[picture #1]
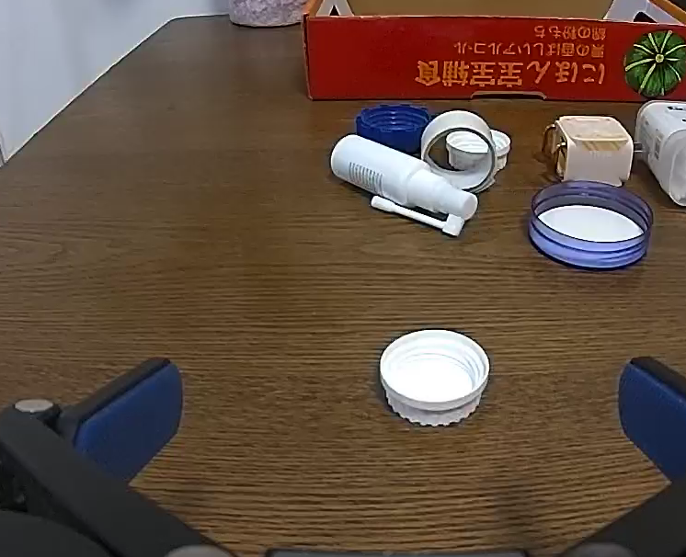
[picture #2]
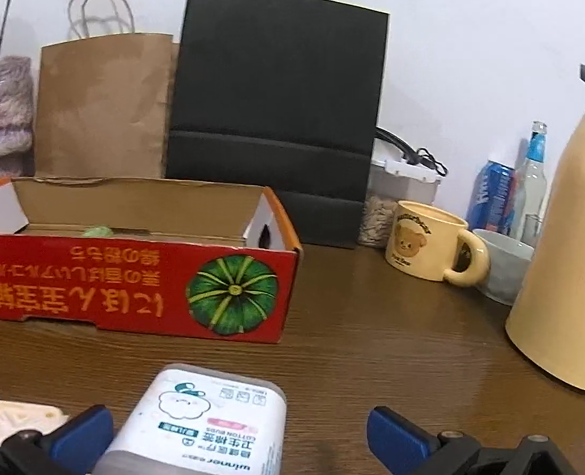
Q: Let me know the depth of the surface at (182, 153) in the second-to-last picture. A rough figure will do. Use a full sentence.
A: From where the picture was taken, the surface at (182, 153) in the second-to-last picture is about 47 centimetres away.
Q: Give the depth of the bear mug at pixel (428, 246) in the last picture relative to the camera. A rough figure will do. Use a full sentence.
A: The bear mug at pixel (428, 246) in the last picture sits 46 centimetres from the camera.
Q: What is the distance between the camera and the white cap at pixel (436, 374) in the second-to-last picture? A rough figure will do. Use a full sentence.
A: The camera sees the white cap at pixel (436, 374) in the second-to-last picture at a depth of 26 centimetres.
